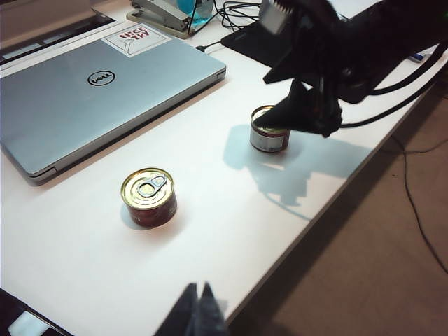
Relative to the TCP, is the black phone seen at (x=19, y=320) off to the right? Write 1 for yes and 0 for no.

0

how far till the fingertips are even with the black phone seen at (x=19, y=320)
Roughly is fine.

~11 centimeters

